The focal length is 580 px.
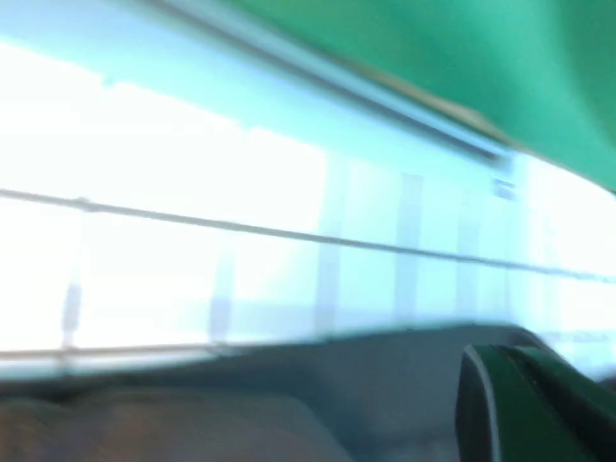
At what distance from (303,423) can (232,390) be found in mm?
29

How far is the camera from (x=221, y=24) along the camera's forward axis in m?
0.180

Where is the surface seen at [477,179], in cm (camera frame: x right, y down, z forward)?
(8.2, -2.5, 28.4)

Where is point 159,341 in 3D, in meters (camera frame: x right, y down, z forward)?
(-0.042, 0.032, 0.164)

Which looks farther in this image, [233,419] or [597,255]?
[597,255]

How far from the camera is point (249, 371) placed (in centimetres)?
18.4

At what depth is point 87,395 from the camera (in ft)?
0.479

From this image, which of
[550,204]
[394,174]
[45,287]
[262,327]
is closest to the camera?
[45,287]

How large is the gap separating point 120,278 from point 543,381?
0.107 meters

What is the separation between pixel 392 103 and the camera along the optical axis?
0.785 ft

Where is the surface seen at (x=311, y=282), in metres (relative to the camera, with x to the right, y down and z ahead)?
(0.001, 0.018, 0.206)

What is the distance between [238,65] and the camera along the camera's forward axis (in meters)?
0.183

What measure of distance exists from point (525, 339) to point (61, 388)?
0.239 metres

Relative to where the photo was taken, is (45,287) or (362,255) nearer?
(45,287)

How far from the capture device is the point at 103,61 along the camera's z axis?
0.151 m

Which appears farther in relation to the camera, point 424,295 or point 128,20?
point 424,295

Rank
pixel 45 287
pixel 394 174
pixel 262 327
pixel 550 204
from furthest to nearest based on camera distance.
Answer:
pixel 550 204
pixel 394 174
pixel 262 327
pixel 45 287

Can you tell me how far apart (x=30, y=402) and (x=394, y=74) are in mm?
170

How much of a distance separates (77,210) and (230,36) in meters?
0.074

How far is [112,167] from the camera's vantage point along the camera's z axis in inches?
6.00

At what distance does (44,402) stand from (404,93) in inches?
6.98

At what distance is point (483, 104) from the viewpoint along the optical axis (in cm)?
25.2

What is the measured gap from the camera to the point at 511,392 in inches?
3.74
